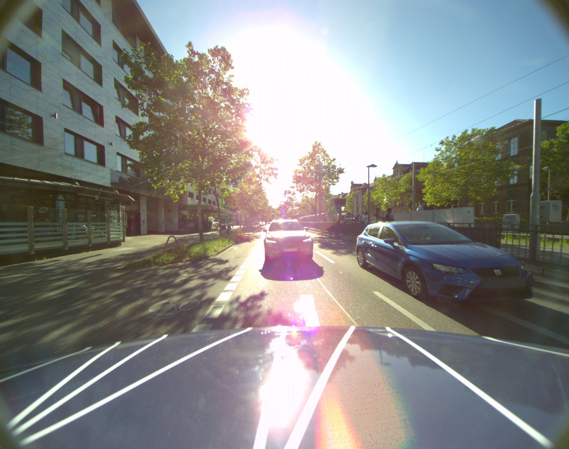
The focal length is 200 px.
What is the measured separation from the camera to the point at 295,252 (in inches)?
286

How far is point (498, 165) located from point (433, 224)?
109ft

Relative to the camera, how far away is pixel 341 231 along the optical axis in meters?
16.9

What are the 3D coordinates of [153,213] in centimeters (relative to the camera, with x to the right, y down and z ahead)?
(-1949, -191, 2950)

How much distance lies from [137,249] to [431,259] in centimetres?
1415

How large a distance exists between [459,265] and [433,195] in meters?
35.9

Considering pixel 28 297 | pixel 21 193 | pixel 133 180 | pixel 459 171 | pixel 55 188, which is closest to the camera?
pixel 28 297

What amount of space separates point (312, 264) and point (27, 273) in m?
9.53

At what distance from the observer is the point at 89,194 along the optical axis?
505 inches

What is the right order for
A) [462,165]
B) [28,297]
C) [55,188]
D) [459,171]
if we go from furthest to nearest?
1. [459,171]
2. [462,165]
3. [55,188]
4. [28,297]

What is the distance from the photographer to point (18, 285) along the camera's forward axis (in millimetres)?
5278

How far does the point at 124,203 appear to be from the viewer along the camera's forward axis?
1739 cm

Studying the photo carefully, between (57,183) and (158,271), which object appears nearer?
(158,271)

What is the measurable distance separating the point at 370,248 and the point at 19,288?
9100 mm

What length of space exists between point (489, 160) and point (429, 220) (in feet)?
96.4

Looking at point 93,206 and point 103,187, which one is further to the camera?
point 103,187

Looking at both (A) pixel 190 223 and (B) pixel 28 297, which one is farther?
(A) pixel 190 223

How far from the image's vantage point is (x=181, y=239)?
17876mm

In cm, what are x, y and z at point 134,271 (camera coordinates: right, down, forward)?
(-509, 152, 675)

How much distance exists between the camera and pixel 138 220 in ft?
68.9

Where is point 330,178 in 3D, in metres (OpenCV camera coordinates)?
(6.45, -6.80, 28.38)

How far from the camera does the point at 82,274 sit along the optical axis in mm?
6397

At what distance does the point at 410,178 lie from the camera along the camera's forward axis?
1919 inches
